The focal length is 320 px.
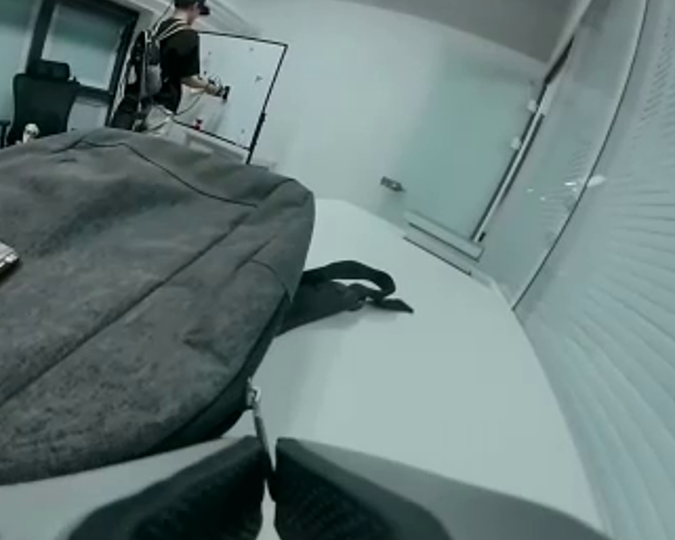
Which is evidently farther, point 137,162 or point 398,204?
point 398,204

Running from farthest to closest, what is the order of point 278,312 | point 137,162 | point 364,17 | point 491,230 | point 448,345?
point 364,17
point 491,230
point 448,345
point 137,162
point 278,312

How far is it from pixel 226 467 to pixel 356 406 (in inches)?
5.71

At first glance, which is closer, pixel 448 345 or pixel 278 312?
pixel 278 312

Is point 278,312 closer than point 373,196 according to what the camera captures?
Yes

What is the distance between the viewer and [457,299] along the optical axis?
0.606 metres

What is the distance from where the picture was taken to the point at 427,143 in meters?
2.678

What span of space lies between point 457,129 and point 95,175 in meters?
2.888

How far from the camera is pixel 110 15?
207.5cm

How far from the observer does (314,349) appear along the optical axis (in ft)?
0.833

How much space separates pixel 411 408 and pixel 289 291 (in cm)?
14.4

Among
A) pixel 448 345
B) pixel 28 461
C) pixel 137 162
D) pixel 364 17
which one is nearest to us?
pixel 28 461

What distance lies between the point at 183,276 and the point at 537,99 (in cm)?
311.4

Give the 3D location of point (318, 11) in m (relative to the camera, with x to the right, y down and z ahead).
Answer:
(-0.084, -2.604, 2.711)

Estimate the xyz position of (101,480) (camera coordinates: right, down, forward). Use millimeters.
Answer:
(-54, 51, 53)

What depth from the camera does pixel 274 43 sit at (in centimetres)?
223.1

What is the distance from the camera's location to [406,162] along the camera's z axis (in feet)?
9.094

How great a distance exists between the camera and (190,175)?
0.290m

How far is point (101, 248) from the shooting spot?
0.168 m

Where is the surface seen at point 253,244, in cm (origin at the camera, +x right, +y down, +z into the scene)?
(-5.3, -1.6, 19.5)

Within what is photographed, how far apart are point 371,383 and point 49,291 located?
229mm

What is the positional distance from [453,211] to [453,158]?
1.459ft

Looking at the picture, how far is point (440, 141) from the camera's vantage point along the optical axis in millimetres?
2643
